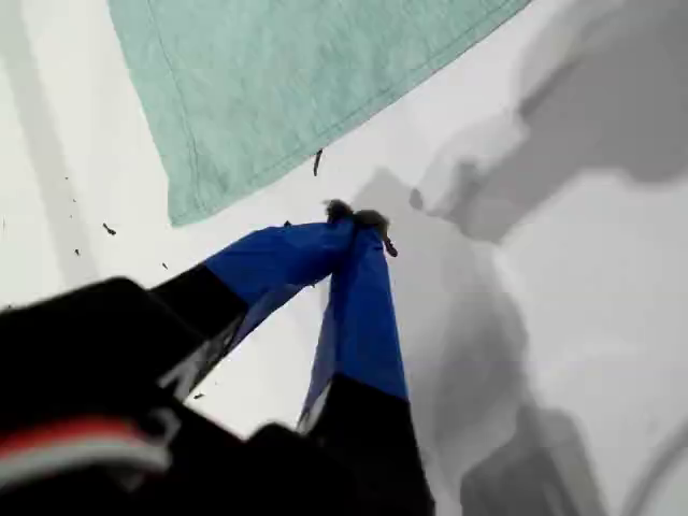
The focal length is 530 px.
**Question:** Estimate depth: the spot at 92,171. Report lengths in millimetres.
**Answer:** 268 mm

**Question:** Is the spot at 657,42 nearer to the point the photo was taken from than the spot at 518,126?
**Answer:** yes

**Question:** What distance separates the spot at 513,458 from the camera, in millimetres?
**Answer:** 172 mm

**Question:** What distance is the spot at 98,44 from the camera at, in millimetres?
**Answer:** 253 mm

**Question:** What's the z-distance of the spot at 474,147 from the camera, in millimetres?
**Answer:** 165 mm

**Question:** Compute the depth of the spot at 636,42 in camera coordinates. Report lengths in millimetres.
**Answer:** 139 mm

